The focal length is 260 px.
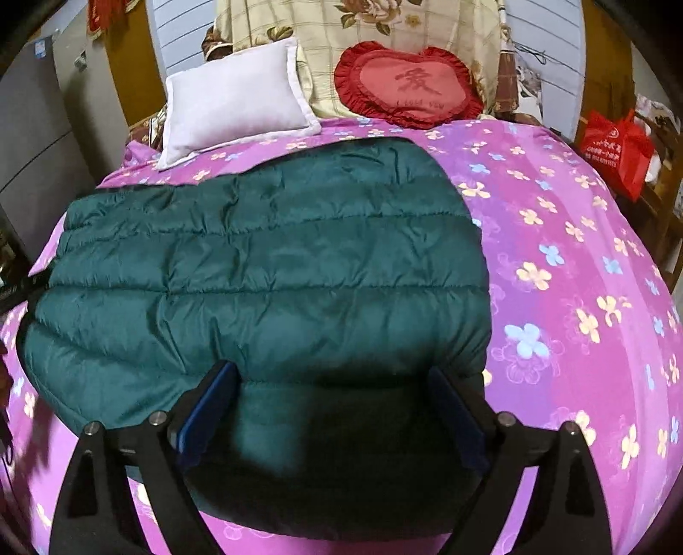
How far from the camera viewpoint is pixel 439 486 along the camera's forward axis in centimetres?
8.3

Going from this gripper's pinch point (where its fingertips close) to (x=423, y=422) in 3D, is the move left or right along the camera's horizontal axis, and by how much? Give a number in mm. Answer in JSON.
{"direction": "right", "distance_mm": 40}

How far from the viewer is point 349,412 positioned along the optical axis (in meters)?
0.103

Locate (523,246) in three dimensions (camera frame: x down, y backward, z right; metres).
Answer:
(-0.049, -0.224, 0.210)

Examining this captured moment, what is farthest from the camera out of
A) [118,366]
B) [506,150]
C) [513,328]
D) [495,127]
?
[495,127]

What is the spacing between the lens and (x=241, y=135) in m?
0.520

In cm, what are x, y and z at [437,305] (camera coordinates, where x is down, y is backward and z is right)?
(0.6, -10.9, 4.8)

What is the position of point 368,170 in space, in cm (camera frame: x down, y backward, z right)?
(-8.5, -17.0, 2.7)

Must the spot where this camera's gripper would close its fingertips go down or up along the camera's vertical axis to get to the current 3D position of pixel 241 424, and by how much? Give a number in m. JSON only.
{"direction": "down", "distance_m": 0.023}

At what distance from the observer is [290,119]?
0.522 meters

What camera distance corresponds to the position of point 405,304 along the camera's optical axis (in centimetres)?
11.0

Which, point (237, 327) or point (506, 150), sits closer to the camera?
point (237, 327)

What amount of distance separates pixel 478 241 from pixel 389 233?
5.7cm

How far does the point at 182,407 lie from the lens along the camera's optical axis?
73 millimetres

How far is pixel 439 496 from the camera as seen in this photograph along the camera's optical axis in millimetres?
81

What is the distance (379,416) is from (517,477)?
6.7cm

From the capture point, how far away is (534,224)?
0.812 feet

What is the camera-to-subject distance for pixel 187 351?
0.105m

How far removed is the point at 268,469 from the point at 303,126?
65.0 cm

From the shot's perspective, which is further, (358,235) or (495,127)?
(495,127)

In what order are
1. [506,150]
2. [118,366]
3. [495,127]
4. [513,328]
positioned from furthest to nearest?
[495,127], [506,150], [513,328], [118,366]

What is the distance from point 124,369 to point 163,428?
0.230 feet

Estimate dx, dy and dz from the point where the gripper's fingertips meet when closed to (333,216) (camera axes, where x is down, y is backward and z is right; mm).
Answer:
(-79, -14, 1)

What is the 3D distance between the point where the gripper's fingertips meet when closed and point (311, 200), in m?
0.095

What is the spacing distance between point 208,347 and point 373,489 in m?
0.095

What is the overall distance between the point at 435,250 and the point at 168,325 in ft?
0.448
